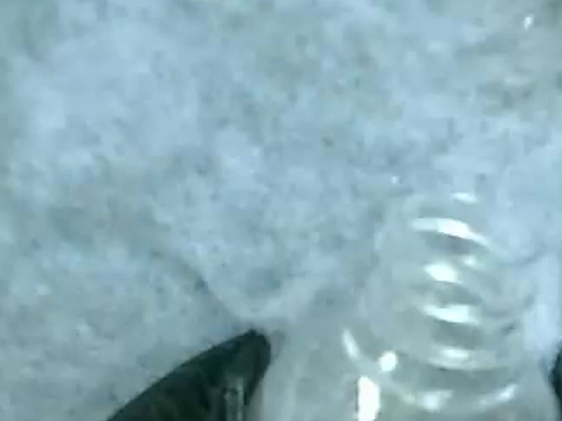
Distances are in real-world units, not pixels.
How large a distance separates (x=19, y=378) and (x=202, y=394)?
0.03 metres

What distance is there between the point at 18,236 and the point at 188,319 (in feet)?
0.09

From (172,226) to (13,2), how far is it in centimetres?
3.4

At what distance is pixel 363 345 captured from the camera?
110 millimetres

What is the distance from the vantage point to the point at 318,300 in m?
0.11

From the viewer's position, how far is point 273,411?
116 mm

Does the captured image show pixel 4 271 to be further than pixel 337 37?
Yes

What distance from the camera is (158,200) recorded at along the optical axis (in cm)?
10.6

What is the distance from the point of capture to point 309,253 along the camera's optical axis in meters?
0.11

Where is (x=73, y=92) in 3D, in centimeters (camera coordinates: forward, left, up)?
(9.9, 2.6, 1.5)

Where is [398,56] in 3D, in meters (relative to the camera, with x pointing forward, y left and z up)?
(0.093, -0.014, 0.019)

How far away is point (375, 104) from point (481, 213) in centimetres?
2.1

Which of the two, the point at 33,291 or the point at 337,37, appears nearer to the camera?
the point at 337,37

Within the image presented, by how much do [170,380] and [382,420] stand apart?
0.102 ft

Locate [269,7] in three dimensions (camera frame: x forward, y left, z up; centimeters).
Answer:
(9.2, 0.1, 2.4)

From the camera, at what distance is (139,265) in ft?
0.36

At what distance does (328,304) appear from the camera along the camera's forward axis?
0.11 metres

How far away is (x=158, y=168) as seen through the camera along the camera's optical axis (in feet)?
0.34

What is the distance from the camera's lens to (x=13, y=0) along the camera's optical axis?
0.309ft

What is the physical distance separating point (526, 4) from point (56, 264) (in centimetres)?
7.1
